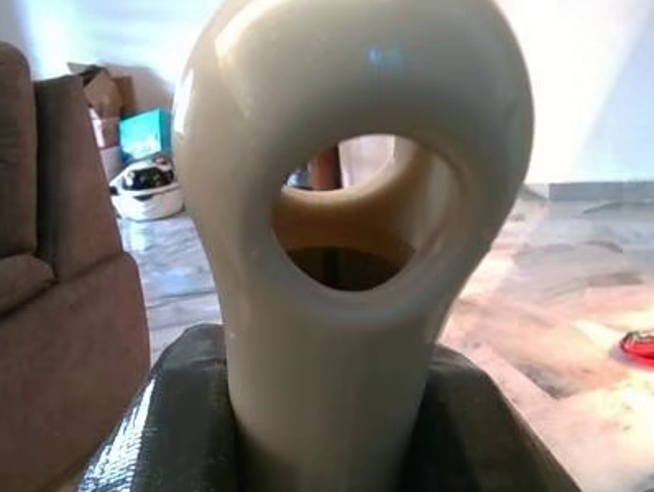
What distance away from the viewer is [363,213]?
0.07m

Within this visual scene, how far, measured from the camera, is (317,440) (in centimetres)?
6.7

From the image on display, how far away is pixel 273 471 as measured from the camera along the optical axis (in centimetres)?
7.0

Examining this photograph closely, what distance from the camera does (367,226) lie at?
7.0 centimetres

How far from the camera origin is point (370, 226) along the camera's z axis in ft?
0.23

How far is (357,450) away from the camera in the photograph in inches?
2.69

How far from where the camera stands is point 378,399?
6.6 cm

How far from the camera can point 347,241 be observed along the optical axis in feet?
0.23

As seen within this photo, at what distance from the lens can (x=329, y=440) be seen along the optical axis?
0.07 meters
